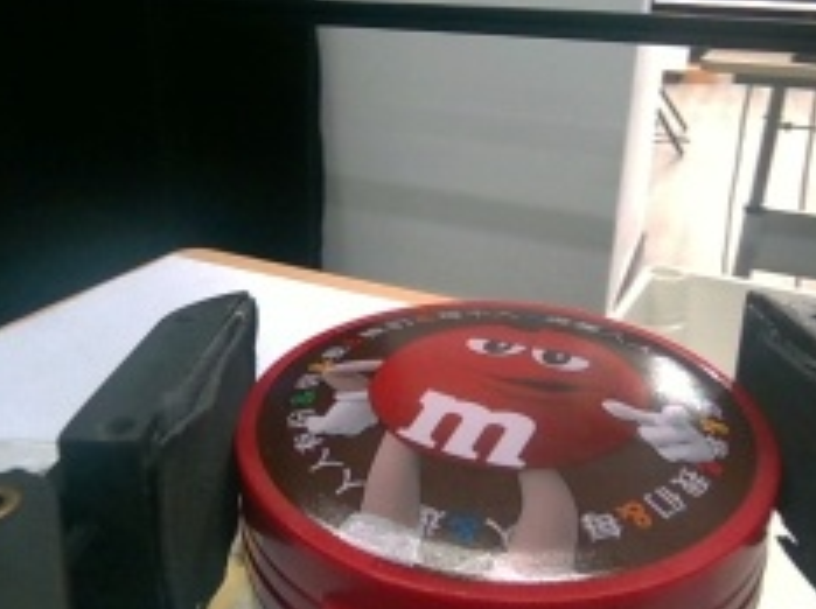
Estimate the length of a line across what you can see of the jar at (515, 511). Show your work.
True size ≈ 4.9 cm
Edges: (243, 511), (768, 511)
Size in pixels = 768 - 243 = 525 px
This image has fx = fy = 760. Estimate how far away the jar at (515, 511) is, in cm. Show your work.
Distance = focal length · true size / size in pixels = 760 · 4.9 / 525 = 7.1 cm
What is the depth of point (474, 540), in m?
0.06
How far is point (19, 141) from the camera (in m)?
1.17
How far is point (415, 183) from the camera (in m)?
1.87
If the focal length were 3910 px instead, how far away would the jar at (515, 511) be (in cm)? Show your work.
Distance = focal length · true size / size in pixels = 3910 · 4.9 / 525 = 36.5 cm
